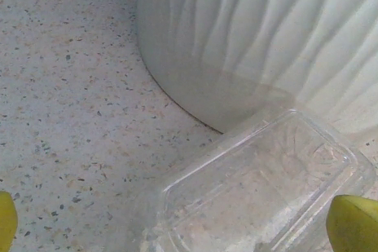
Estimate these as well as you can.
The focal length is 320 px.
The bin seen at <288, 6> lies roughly 3.6 in from the fingertips.
